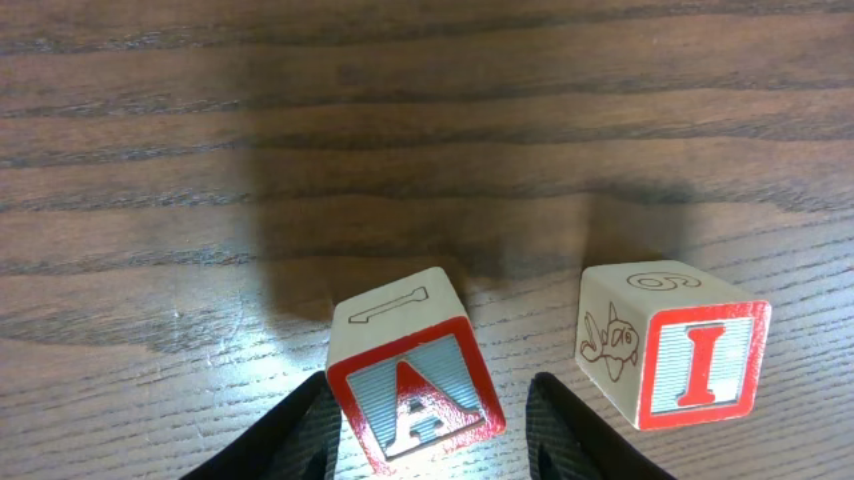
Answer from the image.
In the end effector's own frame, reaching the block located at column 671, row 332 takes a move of 5.2 centimetres to the right, 1.4 centimetres up and 0.3 centimetres forward.
